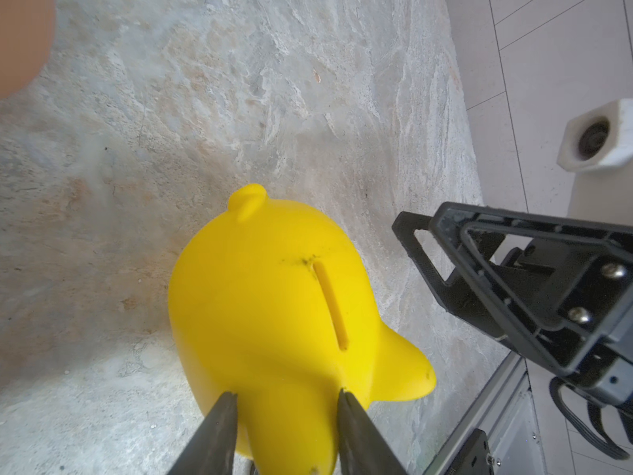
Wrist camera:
Depth-wise, the spot at pixel (x=345, y=179) exceeds the spot at pixel (x=112, y=64) by 0.117 m.
Measured from the camera, the farther of the spot at pixel (x=186, y=77) and the glossy yellow plastic piggy bank @ (x=268, y=308) is the spot at pixel (x=186, y=77).
Looking through the camera, the spot at pixel (x=161, y=309) is about 0.145 m away.
The difference in camera distance, the spot at pixel (x=452, y=48) minus the spot at pixel (x=249, y=56), is 0.265 m.
The scene depth at the spot at pixel (x=370, y=143) is 0.292 m.
